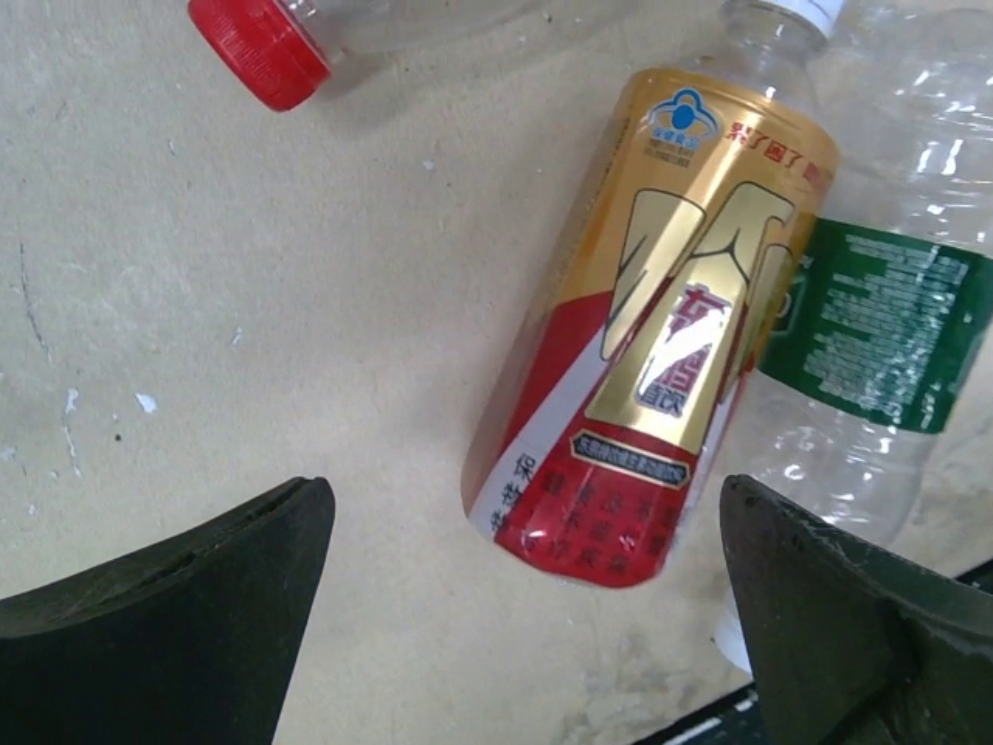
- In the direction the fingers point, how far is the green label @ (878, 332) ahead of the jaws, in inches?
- About 2.4 in, forward only.
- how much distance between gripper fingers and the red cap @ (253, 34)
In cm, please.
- About 12.1 cm.
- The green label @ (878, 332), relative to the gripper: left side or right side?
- Confirmed: right.
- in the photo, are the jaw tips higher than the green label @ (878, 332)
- No.
